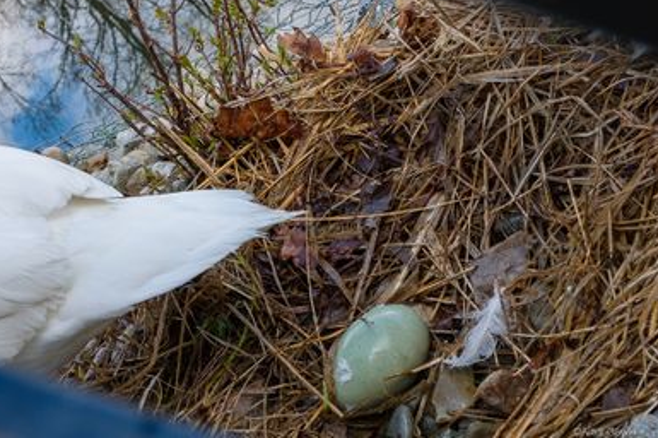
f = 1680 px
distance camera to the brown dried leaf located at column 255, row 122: 1.9m
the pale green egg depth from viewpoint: 1.6m
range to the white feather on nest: 1.6m
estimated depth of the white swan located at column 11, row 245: 1.6m
